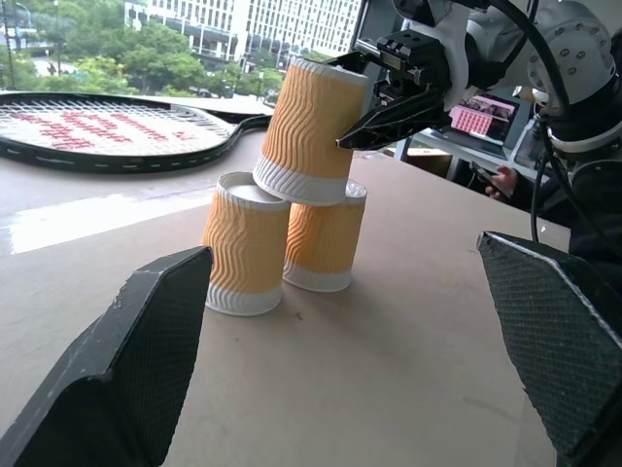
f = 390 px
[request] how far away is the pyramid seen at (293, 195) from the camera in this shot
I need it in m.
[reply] 0.26 meters
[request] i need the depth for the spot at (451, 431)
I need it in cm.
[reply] 23 centimeters
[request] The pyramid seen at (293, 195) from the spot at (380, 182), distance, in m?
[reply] 0.40 meters
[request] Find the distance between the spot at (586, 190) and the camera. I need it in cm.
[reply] 36 centimeters
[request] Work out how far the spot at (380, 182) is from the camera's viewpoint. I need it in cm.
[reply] 64 centimeters
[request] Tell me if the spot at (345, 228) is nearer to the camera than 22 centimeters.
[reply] no
